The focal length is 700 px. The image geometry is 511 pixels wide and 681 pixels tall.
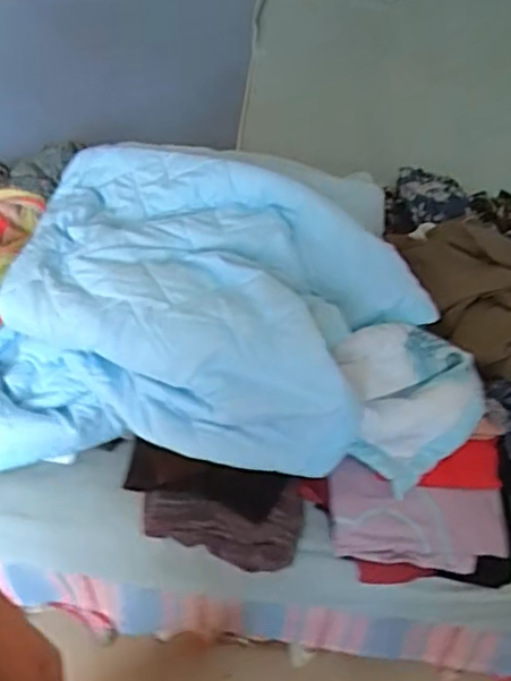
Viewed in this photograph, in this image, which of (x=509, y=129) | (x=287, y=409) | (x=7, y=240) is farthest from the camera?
(x=509, y=129)

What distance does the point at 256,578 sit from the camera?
92.8 cm

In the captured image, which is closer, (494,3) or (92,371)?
(92,371)

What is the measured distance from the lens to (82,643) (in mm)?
1302

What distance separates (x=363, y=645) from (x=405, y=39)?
58.00 inches

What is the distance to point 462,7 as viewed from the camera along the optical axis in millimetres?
1781

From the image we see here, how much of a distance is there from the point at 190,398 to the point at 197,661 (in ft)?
2.30

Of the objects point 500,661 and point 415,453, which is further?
point 500,661

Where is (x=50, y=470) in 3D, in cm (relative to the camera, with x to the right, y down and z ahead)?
(-27.9, 17.7, 94.7)

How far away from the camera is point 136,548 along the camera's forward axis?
0.92 metres

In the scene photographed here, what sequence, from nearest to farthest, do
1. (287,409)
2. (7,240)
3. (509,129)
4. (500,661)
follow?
(287,409)
(500,661)
(7,240)
(509,129)

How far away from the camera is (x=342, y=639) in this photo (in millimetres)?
1053

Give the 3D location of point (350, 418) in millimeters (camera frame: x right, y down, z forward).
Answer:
(115, 94, 856)

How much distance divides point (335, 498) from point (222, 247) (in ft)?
1.18

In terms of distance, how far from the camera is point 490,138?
1.78 m

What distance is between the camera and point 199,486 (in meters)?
0.90

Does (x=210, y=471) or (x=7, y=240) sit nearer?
(x=210, y=471)

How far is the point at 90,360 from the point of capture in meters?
0.91

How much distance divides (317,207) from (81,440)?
0.44 metres

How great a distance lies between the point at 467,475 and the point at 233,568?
32.7cm

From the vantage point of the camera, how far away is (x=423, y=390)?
3.041ft

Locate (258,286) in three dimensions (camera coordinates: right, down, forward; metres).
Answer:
(0.004, -0.067, 0.870)

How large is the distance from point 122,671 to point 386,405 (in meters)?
0.80
